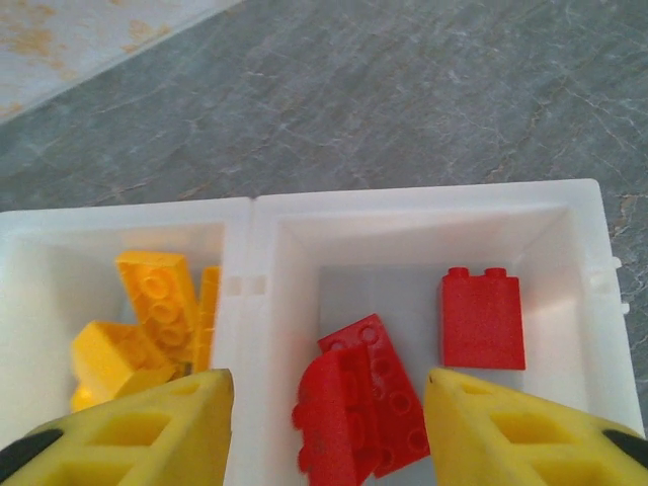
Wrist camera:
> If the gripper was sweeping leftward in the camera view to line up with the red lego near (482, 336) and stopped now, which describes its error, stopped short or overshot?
overshot
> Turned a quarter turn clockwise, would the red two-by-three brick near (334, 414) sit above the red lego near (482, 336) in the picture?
yes
